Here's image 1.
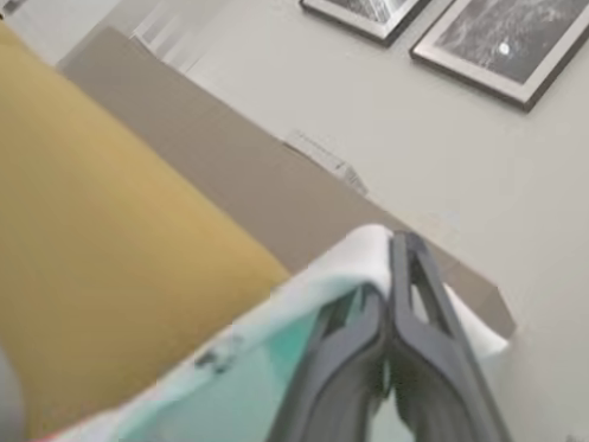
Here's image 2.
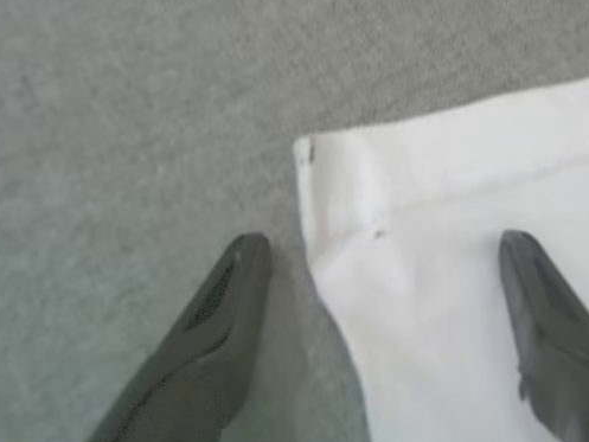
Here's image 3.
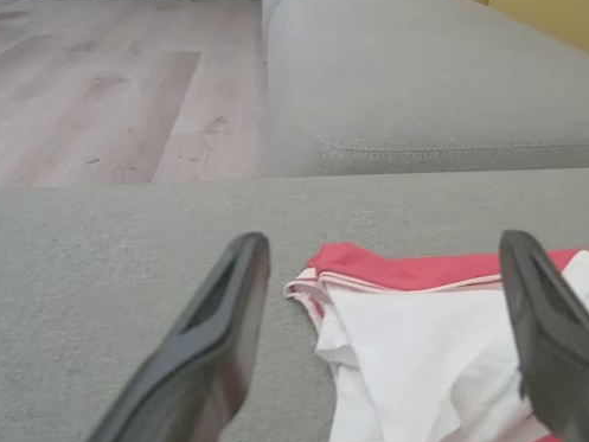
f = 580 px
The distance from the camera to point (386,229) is 35.8 centimetres.
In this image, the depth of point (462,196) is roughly 40.3 centimetres.
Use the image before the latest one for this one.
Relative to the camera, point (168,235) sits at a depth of 10.6 centimetres.
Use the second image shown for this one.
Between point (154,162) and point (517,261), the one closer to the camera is point (517,261).
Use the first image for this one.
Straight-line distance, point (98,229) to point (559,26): 122.0 centimetres.
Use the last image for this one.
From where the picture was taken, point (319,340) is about 25.6 centimetres away.
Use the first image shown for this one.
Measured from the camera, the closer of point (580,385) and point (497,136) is point (580,385).
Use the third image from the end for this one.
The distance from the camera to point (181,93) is 156.5 centimetres.
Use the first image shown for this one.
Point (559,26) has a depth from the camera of 142.6 centimetres.
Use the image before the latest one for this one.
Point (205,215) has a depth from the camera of 10.7 centimetres.
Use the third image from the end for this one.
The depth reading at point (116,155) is 109.8 centimetres.
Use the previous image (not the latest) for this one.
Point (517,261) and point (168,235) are 6.0 centimetres apart.
